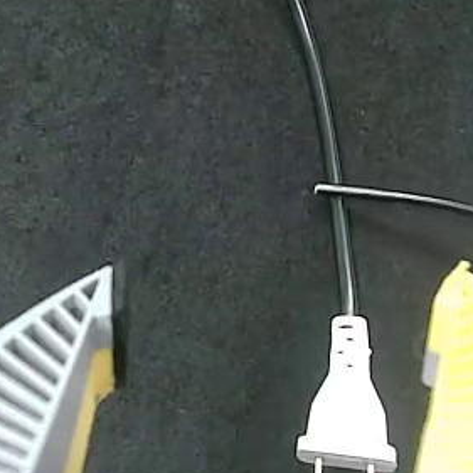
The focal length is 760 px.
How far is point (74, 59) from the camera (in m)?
0.23
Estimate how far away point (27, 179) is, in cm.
22.1
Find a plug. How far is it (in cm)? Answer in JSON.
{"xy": [345, 436], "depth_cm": 19.1}
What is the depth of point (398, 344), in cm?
21.4
